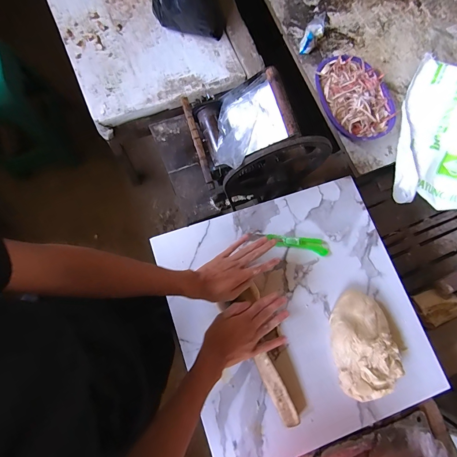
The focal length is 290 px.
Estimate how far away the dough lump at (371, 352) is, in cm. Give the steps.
Edges: (350, 289), (377, 399)
Physical size ~ 22.7 cm
Apparent size = sqrt((377 - 350)**2 + (399 - 289)**2) = 113 px
Distance from the camera = focal length * physical size / apparent size = 290 * 22.7 / 113 = 58.3 cm
